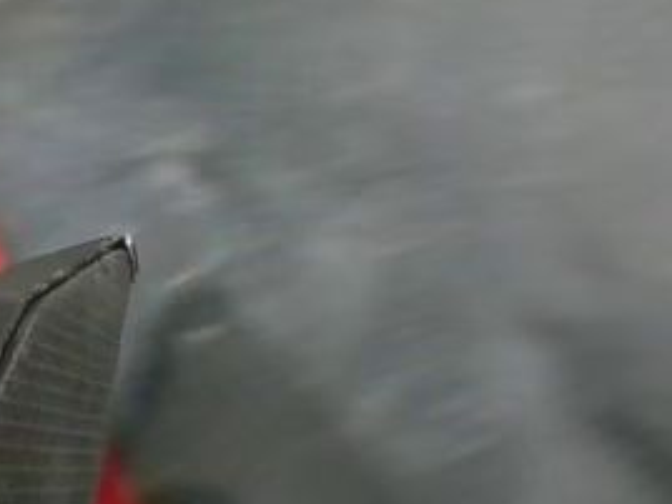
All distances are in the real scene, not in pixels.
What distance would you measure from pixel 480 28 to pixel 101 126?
5.2 centimetres

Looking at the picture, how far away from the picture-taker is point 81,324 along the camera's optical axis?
89 mm

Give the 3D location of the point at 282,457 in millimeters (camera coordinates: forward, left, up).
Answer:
(109, 6, -22)

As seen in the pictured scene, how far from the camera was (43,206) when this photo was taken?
12.8cm

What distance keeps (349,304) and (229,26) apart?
0.046m

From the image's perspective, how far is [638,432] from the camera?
10.0 centimetres

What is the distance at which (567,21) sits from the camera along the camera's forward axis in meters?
0.129

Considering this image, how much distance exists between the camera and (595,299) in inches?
4.44

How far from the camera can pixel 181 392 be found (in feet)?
0.373

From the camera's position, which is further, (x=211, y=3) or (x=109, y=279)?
(x=211, y=3)

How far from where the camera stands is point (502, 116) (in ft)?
0.407

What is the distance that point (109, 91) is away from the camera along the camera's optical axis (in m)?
0.135

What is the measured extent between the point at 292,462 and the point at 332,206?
31 millimetres

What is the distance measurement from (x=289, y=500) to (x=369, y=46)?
60 millimetres

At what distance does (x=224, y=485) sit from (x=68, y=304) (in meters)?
0.033

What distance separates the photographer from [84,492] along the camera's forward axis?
0.088 m

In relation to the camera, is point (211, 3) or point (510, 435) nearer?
point (510, 435)

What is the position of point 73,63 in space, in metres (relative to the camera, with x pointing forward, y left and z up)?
(0.138, 0.037, 0.026)

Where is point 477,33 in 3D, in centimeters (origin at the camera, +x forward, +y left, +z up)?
(13.0, -1.9, 2.9)

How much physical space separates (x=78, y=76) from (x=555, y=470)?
83mm
